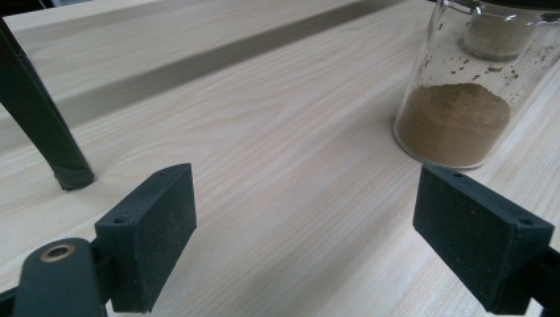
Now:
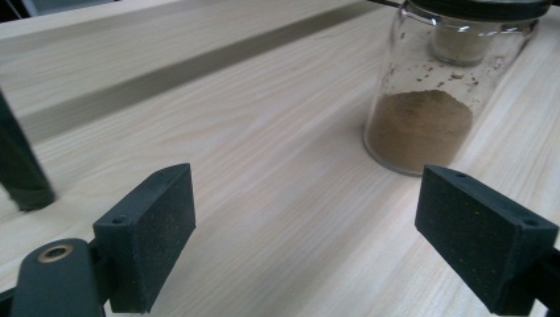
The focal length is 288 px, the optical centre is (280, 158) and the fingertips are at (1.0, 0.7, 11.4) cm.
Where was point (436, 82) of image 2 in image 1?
[471, 75]
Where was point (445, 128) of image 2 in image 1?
[481, 121]
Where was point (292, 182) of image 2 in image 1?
[322, 171]
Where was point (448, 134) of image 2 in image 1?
[484, 127]
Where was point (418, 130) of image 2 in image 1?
[452, 122]
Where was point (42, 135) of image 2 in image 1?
[81, 118]
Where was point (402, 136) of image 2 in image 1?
[435, 128]
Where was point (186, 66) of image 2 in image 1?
[214, 55]
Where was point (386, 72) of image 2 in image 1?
[422, 63]
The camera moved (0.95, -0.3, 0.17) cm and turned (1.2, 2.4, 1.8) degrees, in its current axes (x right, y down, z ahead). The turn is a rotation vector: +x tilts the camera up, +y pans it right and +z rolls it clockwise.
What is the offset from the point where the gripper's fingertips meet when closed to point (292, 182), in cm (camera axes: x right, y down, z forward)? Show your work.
Same point in image 1: (322, 171)
Lens distortion: small
Corrected for the turn = (322, 171) rotated by (-1.2, -2.4, -1.8) degrees = (310, 176)
Shift in x = 310 − 292 = 18 px
Pixels from centre = 310 − 280 = 30 px
Depth = (focal length × move right − pixels from centre × move ahead) ÷ shift = (288 × 0.95 − 30 × 0.17) ÷ 18 = (273.6 − 5.1) ÷ 18 = 268.5 ÷ 18 = 14.9 cm
Right of the camera = (x − centre x) × depth ÷ focal length = (292 − 280) × 14.9 ÷ 288 = 0.6 cm
Down from the camera = (y − centre y) × depth ÷ focal length = (182 − 158) × 14.9 ÷ 288 = 1.2 cm
Offset = (right, down, depth) − fingertips = (0.6, 1.2, 14.9) − (1.0, 0.7, 11.4) = (-0.4, 0.5, 3.5) cm
Between the fingers? no
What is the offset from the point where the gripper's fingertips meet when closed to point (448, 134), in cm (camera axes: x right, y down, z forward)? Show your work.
Same point in image 1: (484, 127)
Lens distortion: small
Corrected for the turn = (484, 127) rotated by (-1.2, -2.4, -1.8) degrees = (465, 128)
Shift in x = 465 − 448 = 17 px
Pixels from centre = 465 − 280 = 185 px
Depth = (focal length × move right − pixels from centre × move ahead) ÷ shift = (288 × 0.95 − 185 × 0.17) ÷ 17 = (273.6 − 31.45) ÷ 17 = 242.15 ÷ 17 = 14.2 cm
Right of the camera = (x − centre x) × depth ÷ focal length = (448 − 280) × 14.2 ÷ 288 = 8.3 cm
Down from the camera = (y − centre y) × depth ÷ focal length = (134 − 158) × 14.2 ÷ 288 = -1.2 cm
Offset = (right, down, depth) − fingertips = (8.3, -1.2, 14.2) − (1.0, 0.7, 11.4) = (7.3, -1.9, 2.8) cm
Between the fingers? no
